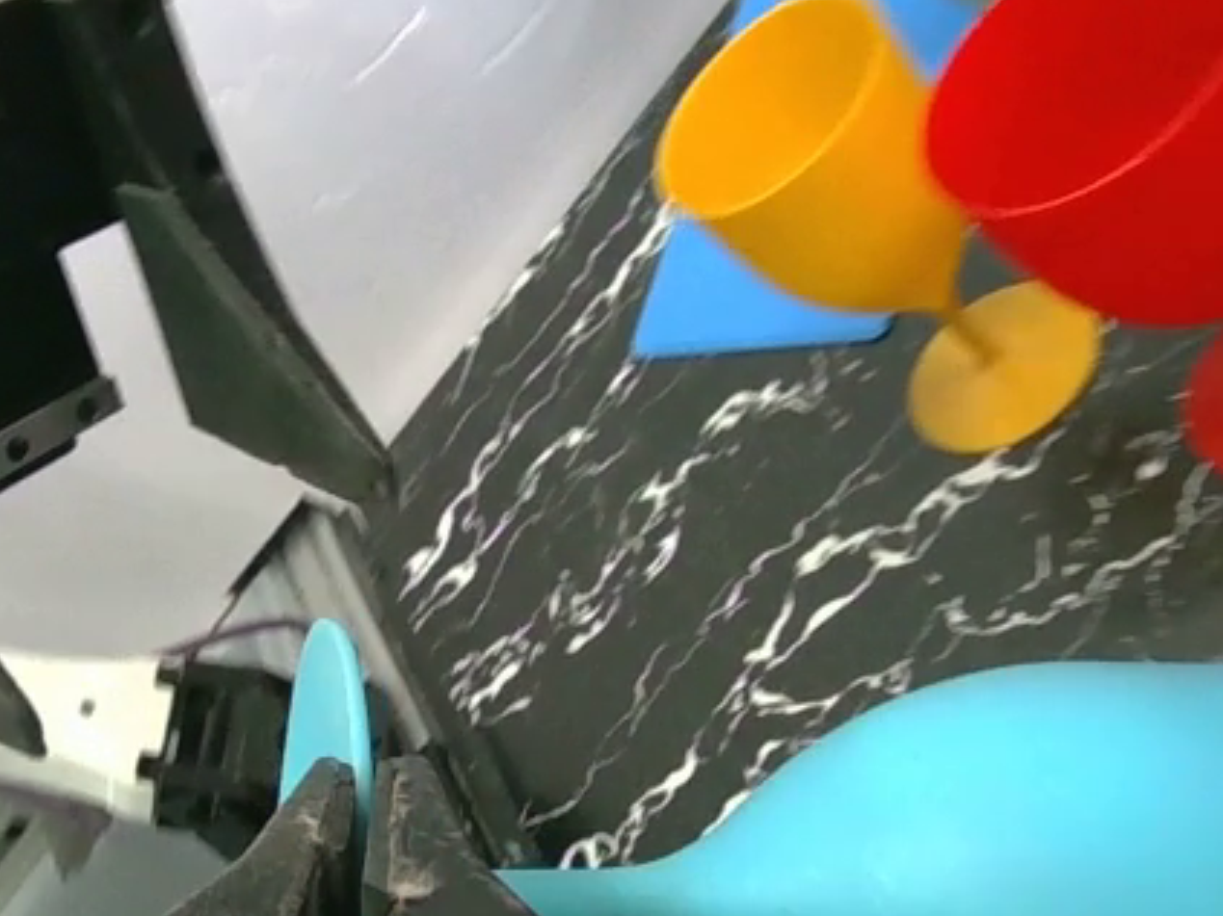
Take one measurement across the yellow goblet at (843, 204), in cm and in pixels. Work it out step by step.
Physical size: about 18.5 cm
Opposite edges: (729, 43), (1013, 444)
Apparent size = sqrt((1013 - 729)^2 + (444 - 43)^2) = 491 px
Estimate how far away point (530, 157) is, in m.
0.787
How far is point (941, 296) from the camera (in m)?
0.437
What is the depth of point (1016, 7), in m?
0.335
